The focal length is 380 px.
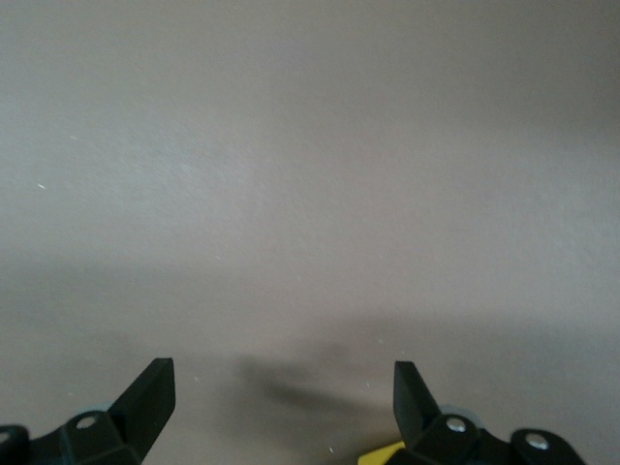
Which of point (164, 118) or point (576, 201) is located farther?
point (164, 118)

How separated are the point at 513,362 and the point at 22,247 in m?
0.28

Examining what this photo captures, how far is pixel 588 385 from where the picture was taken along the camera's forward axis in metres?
0.18

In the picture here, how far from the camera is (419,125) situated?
0.643 ft

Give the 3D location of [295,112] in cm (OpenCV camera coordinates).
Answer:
(-0.9, -6.6, 20.3)

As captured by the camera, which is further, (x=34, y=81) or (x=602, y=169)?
(x=34, y=81)

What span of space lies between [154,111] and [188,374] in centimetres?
14.7

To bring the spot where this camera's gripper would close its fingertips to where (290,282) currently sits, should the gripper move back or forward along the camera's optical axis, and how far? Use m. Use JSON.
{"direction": "forward", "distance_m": 0.036}

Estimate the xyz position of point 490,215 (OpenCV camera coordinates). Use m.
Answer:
(0.091, -0.009, 0.191)

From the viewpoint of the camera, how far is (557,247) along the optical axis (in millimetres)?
187

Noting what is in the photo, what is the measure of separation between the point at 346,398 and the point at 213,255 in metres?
0.10

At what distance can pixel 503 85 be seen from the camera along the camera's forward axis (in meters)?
0.19

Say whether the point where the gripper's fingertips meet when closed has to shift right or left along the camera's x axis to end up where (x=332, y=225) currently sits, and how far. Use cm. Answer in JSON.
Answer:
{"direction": "right", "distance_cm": 2.2}

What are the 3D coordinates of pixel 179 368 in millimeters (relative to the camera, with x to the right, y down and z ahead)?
(-73, 74, 204)

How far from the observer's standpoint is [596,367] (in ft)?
0.60

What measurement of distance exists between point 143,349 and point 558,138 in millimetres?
246

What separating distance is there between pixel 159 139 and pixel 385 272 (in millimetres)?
145

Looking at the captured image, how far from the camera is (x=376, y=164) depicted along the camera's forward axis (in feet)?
0.65

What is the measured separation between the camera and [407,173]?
19.6 cm

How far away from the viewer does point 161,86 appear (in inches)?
8.31

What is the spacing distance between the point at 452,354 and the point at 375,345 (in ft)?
0.13

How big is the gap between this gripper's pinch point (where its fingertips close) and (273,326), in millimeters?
38

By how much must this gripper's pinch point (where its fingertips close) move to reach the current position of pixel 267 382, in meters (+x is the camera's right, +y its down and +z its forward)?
(-0.013, 0.019, 0.035)

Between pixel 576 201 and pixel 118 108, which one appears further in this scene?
pixel 118 108

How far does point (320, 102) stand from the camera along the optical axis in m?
0.20
